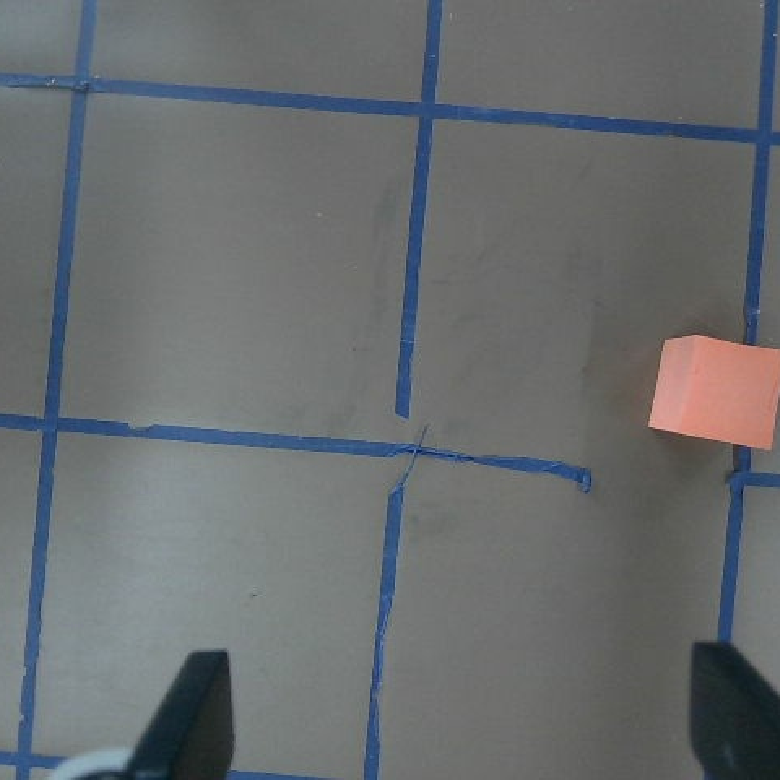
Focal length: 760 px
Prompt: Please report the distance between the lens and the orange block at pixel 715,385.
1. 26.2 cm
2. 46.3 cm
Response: 2.

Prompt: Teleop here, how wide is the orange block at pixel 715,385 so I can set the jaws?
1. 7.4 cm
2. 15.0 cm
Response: 1.

